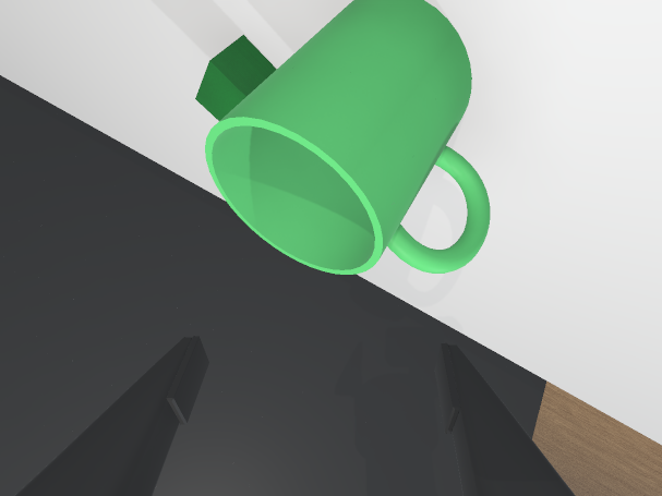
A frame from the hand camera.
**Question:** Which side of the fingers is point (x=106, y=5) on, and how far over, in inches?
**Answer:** left: 6.1 inches

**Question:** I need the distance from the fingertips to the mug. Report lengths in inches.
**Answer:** about 2.7 inches

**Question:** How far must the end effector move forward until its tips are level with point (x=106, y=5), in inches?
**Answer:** about 8.7 inches

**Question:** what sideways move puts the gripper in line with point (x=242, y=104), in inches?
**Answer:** left: 1.1 inches

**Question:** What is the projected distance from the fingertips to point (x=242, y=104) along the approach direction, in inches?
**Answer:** about 2.4 inches

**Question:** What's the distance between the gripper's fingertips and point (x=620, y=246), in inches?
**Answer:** about 6.9 inches

